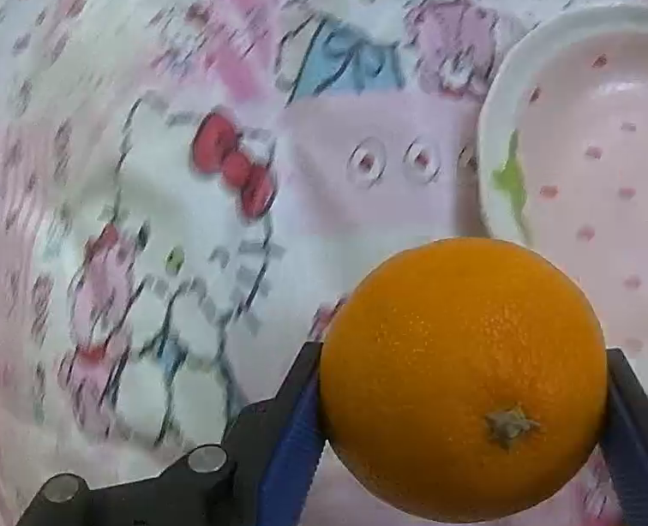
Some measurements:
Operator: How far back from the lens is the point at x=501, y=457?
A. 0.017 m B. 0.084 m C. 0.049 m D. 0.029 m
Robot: B
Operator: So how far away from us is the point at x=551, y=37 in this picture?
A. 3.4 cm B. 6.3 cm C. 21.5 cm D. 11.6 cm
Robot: C
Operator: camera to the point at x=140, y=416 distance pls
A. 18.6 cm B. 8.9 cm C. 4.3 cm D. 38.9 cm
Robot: A
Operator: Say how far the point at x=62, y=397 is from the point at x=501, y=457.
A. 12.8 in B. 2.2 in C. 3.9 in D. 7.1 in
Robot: D
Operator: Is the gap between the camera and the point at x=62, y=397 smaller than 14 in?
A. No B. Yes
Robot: B
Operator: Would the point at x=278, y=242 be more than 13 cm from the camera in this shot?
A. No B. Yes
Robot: B
